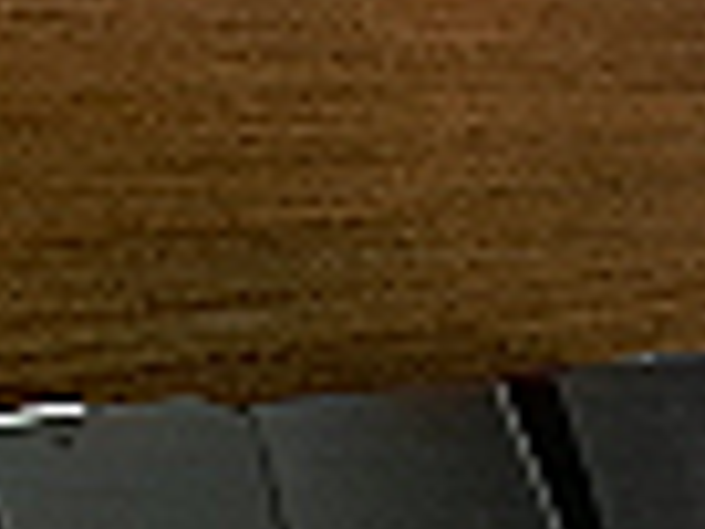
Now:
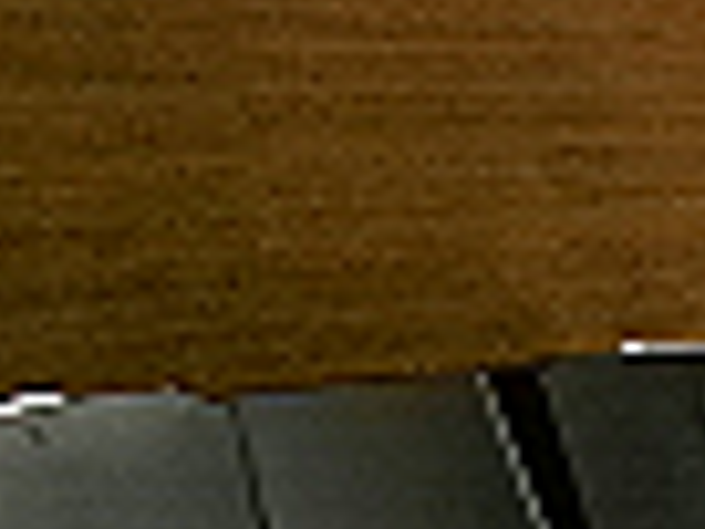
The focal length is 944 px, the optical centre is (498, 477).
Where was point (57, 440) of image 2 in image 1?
[80, 450]
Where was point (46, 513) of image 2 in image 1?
[70, 523]
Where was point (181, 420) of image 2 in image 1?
[203, 430]
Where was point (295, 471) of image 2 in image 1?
[314, 480]
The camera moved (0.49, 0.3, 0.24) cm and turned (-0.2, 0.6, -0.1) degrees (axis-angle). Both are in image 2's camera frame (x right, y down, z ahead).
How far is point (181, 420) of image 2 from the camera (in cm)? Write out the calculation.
Same point in image 1: (203, 430)
Lens distortion: small
Without the rotation = (203, 430) rotated by (0.2, -0.6, 0.1) degrees = (192, 426)
Shift in x = 192 - 181 = 11 px
Pixels from centre = 192 - 498 = -306 px
Depth = (focal length * move right - pixels from centre * move ahead) / shift = (944 * 0.49 - (-306) * 0.24) / 11 = (462.56 - (-73.44)) / 11 = 536 / 11 = 48.7 cm
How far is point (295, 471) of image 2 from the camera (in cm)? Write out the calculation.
Same point in image 1: (314, 480)
Lens distortion: small
Without the rotation = (314, 480) rotated by (0.2, -0.6, 0.1) degrees = (304, 476)
Shift in x = 304 - 295 = 9 px, too small to triangulate
Depth: about 54.9 cm
